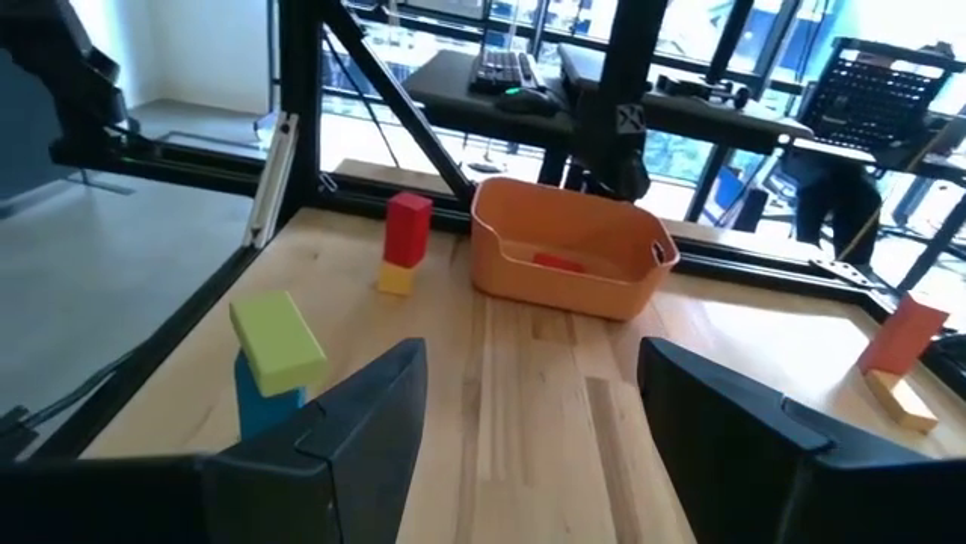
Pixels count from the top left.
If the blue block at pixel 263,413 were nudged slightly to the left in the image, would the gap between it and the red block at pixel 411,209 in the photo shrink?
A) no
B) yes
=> A) no
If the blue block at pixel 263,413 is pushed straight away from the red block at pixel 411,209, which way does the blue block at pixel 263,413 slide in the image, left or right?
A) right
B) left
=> B) left
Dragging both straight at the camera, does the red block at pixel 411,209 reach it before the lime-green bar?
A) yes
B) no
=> B) no
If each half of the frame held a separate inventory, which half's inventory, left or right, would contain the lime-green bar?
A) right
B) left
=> B) left
